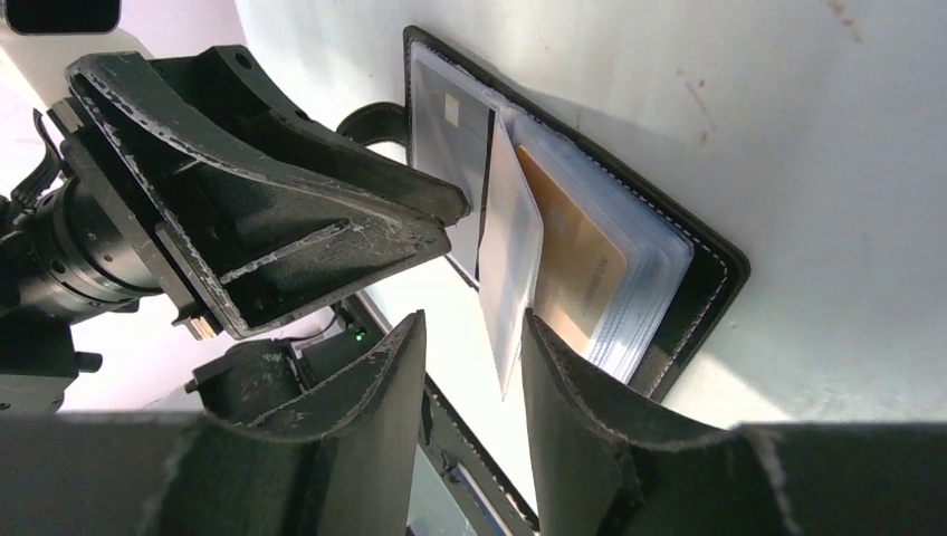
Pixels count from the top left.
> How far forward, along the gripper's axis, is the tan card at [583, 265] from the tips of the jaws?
0.2 inches
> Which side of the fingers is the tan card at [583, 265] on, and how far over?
Right: 1.2 inches
